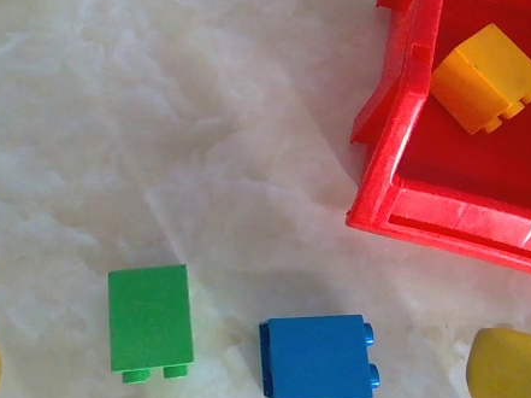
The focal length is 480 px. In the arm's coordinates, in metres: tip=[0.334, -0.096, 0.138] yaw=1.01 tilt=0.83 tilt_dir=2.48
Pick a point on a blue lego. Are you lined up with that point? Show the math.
Blue lego: at (318, 358)
Going straight down, the gripper lands at: (200, 355)
Gap right in the picture ≈ 0.045 m
Gap up in the picture ≈ -0.001 m
Picture right, in the arm's axes = (cos(yaw), sin(yaw)) = (cos(1.01), sin(1.01)) = (0.532, 0.847)
Picture up, in the arm's axes = (-sin(yaw), cos(yaw)) = (-0.847, 0.532)
Move = gap right × picture right + gap up × picture up = 0.045 × (0.532, 0.847) + (-0.001) × (-0.847, 0.532) = (0.025, 0.038) m
New position = tip + move = (0.334, -0.096) + (0.025, 0.038) = (0.359, -0.058) m
Distance to move = √(0.025² + 0.038²) = 0.045 m
Lined up (within 0.02 m)? 0.045 ≥ 0.02, so no
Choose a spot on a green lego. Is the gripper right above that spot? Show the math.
Green lego: at (151, 320)
Going straight down, the gripper lands at: (200, 355)
Gap right in the picture ≈ -0.021 m
Gap up in the picture ≈ 0.013 m
Picture right, in the arm's axes = (cos(yaw), sin(yaw)) = (cos(1.01), sin(1.01)) = (0.532, 0.847)
Picture up, in the arm's axes = (-sin(yaw), cos(yaw)) = (-0.847, 0.532)
Move = gap right × picture right + gap up × picture up = -0.021 × (0.532, 0.847) + 0.013 × (-0.847, 0.532) = (-0.022, -0.011) m
New position = tip + move = (0.334, -0.096) + (-0.022, -0.011) = (0.312, -0.107) m
Distance to move = √((-0.022)² + (-0.011)²) = 0.025 m
Lined up (within 0.02 m)? 0.025 ≥ 0.02, so no
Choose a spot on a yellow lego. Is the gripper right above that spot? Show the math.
Yellow lego: at (485, 76)
Going straight down, the gripper lands at: (200, 355)
Gap right in the picture ≈ 0.131 m
Gap up in the picture ≈ 0.126 m
Picture right, in the arm's axes = (cos(yaw), sin(yaw)) = (cos(1.01), sin(1.01)) = (0.532, 0.847)
Picture up, in the arm's axes = (-sin(yaw), cos(yaw)) = (-0.847, 0.532)
Move = gap right × picture right + gap up × picture up = 0.131 × (0.532, 0.847) + 0.126 × (-0.847, 0.532) = (-0.037, 0.178) m
New position = tip + move = (0.334, -0.096) + (-0.037, 0.178) = (0.297, 0.082) m
Distance to move = √((-0.037)² + 0.178²) = 0.182 m
Lined up (within 0.02 m)? 0.182 ≥ 0.02, so no
